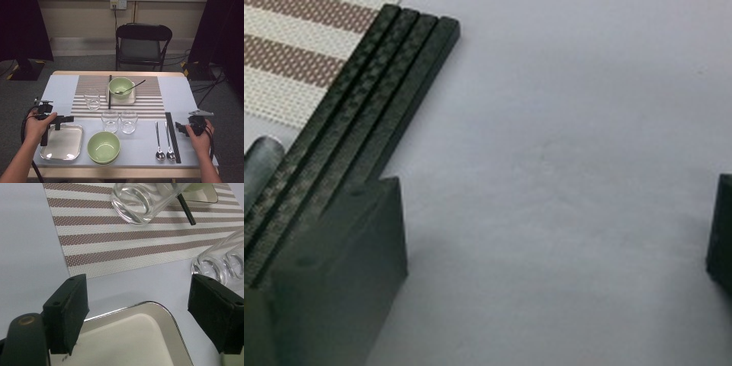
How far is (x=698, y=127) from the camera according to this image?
4.68 inches

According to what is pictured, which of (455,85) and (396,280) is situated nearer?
(396,280)

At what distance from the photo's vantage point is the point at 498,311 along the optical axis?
0.327 feet

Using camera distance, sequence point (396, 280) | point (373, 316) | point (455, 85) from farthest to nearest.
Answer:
point (455, 85)
point (396, 280)
point (373, 316)

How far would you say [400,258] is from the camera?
0.10 meters

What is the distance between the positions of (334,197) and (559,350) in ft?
0.21

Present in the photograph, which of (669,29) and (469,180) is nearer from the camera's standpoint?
(469,180)

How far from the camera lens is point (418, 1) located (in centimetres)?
14.8

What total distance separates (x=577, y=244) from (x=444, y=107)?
54mm

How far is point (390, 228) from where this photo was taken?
8.4 centimetres

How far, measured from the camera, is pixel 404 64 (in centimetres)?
12.8

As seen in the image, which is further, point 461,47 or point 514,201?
point 461,47

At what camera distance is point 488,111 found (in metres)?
0.12

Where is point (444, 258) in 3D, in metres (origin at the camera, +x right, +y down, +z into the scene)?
(-0.010, 0.018, 0.106)

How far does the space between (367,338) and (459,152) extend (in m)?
0.06

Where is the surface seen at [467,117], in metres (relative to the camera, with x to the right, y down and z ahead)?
(-0.006, -0.018, 0.125)

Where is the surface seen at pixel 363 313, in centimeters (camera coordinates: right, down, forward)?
(-2.0, 2.1, 7.4)

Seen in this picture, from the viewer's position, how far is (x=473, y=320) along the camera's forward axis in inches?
3.91

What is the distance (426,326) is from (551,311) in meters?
0.03

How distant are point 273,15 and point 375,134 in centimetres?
6.5

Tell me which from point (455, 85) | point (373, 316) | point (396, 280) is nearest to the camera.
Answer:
point (373, 316)

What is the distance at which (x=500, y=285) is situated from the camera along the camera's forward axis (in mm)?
103

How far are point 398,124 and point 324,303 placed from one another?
6.4 centimetres
